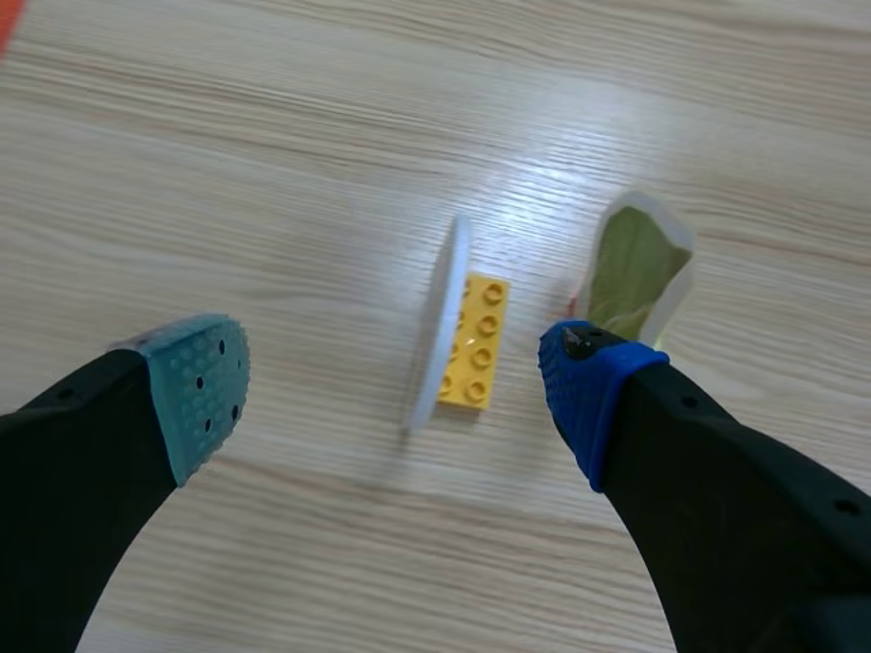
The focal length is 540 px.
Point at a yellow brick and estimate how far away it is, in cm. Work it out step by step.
Location: (467, 384)
Edge pixels: (463, 405), (488, 278)
Size in pixels = √((488 - 463)² + (405 - 278)²) = 129 px
Actual size ≈ 6.3 cm
Distance = focal length × actual size / size in pixels = 540 × 6.3 / 129 = 26.4 cm
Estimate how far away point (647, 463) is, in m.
0.10
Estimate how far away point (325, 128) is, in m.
0.30
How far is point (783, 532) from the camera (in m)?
0.07
